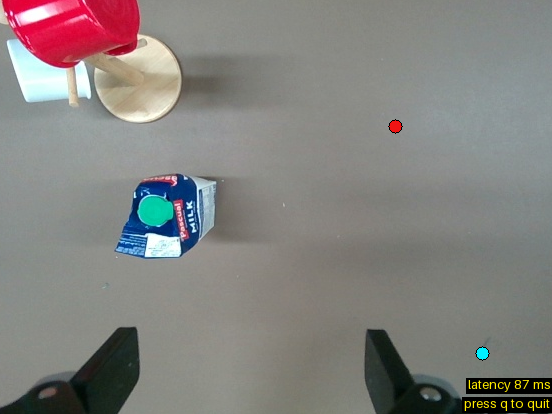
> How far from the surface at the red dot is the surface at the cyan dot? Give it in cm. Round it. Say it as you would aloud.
Forty centimetres.
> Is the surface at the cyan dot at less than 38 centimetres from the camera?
No.
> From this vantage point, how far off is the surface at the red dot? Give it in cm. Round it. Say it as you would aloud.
Fifty-eight centimetres.
